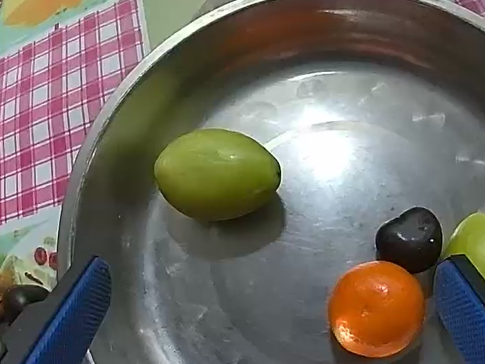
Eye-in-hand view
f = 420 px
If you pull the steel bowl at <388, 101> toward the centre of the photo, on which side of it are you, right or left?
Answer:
left
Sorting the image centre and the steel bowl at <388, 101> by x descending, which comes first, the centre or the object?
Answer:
the object
